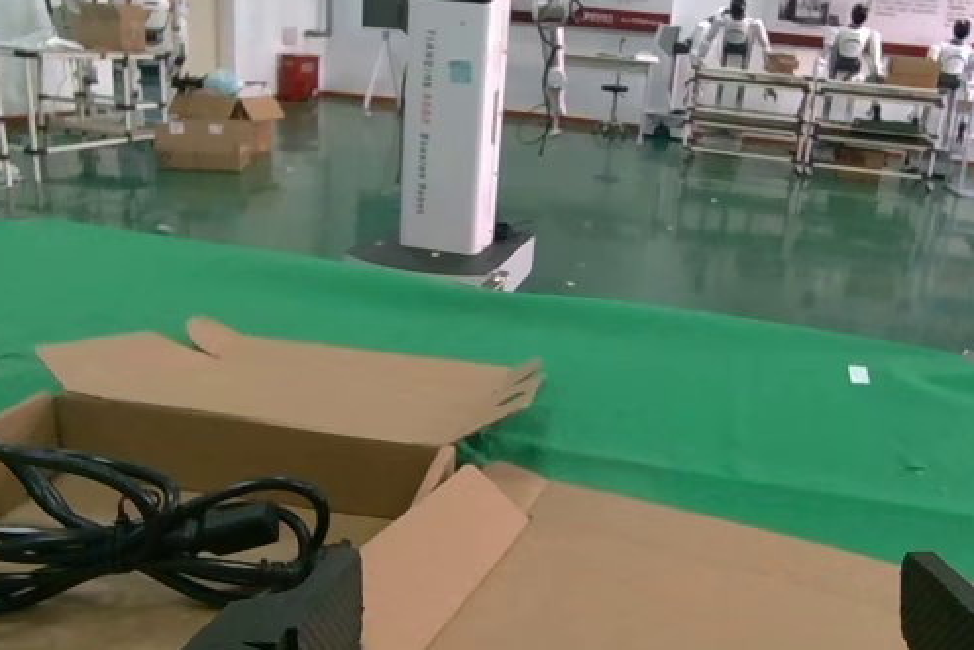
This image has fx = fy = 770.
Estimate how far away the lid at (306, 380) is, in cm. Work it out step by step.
Real span ≈ 32.8 cm
Edge pixels: (40, 346), (523, 409)
Span in pixels = sqrt((523 - 40)^2 + (409 - 346)^2) = 487 px
Depth = focal length * real span / span in pixels = 770 * 32.8 / 487 = 51.9 cm
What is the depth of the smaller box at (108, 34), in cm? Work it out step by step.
Real span ≈ 29.3 cm
Edge pixels: (108, 2), (108, 52)
Span in pixels = 52 - 2 = 50 px
Depth = focal length * real span / span in pixels = 770 * 29.3 / 50 = 451.2 cm
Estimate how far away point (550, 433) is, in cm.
55.6
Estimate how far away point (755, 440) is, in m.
0.57
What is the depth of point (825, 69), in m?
6.13
